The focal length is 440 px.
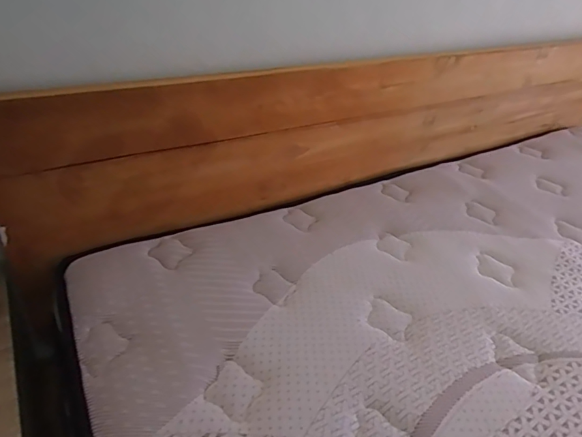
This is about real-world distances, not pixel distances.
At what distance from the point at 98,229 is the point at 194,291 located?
0.245 metres

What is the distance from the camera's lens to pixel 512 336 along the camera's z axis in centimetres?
72.2

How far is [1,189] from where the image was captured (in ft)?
2.413

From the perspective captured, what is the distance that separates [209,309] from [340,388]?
0.797 ft

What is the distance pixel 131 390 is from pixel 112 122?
15.84 inches

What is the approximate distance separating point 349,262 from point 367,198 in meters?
0.235

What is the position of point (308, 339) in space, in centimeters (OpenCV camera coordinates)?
(2.7, 18.5, 67.8)

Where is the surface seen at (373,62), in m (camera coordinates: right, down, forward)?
(0.175, -0.332, 0.907)

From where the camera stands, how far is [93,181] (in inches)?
30.53

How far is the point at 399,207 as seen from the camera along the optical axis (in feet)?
3.253

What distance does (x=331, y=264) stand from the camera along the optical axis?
0.823 meters

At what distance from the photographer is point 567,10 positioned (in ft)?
4.109

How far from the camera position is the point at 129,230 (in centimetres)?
87.5

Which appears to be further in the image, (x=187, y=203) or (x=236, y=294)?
(x=187, y=203)

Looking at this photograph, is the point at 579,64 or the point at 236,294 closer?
the point at 236,294

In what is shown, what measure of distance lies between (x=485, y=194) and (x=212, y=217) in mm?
656

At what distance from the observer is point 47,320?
869 mm

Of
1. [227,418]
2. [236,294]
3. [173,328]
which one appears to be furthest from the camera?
[236,294]

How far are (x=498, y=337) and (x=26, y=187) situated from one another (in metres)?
0.819

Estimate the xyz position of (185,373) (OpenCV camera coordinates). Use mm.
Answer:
(-146, 213, 622)

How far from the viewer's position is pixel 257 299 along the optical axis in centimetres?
74.2

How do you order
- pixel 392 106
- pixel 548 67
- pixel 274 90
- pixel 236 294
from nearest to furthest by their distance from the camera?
1. pixel 236 294
2. pixel 274 90
3. pixel 392 106
4. pixel 548 67

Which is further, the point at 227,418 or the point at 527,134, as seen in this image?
the point at 527,134
